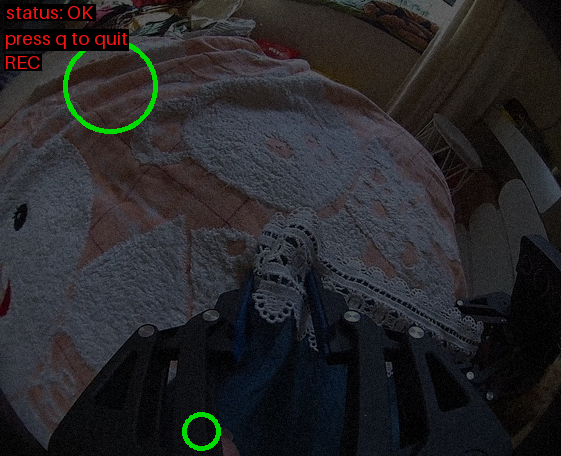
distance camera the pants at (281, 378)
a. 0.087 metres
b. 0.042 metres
a
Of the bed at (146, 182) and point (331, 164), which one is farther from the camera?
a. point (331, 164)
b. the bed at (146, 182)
a
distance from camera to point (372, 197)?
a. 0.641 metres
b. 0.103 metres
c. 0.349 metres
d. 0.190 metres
d
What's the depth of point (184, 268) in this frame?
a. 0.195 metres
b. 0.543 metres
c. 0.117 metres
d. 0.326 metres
c
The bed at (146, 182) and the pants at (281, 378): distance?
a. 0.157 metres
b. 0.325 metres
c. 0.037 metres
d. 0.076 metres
a
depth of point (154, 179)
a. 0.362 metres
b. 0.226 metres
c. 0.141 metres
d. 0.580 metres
c
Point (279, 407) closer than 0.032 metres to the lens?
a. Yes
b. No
b
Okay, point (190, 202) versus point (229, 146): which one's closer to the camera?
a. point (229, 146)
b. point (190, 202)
b
